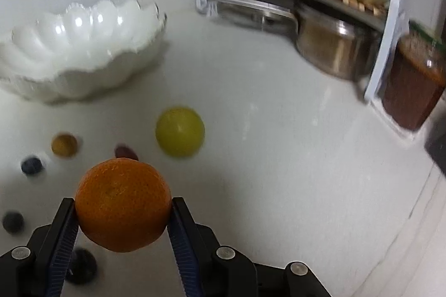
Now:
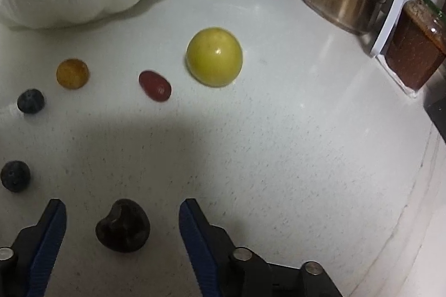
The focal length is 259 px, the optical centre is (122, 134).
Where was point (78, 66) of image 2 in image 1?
[68, 141]
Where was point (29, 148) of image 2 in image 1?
[26, 203]
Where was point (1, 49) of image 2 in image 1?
[15, 116]
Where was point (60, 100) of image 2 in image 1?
[53, 165]
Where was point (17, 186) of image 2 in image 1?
[15, 229]
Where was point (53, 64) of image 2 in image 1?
[50, 137]
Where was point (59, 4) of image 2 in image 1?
[56, 85]
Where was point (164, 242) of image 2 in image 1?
[111, 284]
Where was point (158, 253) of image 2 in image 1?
[106, 292]
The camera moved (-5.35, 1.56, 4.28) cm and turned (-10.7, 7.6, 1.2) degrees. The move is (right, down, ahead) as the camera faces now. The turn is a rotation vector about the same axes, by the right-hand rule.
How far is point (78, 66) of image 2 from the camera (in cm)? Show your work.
Match in image 1: (68, 141)
Lens distortion: small
Without the rotation = (68, 141) rotated by (10.7, -7.6, -1.2) degrees = (30, 93)
Shift in x = 30 - 78 = -48 px
Pixels from centre = 30 - 122 = -92 px
Depth = (focal length * move right - pixels from centre * move ahead) / shift = (259 * (-5.35) - (-92) * 4.28) / (-48) = (-1385.65 - (-393.76)) / (-48) = -991.89 / (-48) = 20.7 cm
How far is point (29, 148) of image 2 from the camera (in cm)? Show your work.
Match in image 1: (26, 203)
Lens distortion: too large to triangulate
Estimated depth: about 18.5 cm
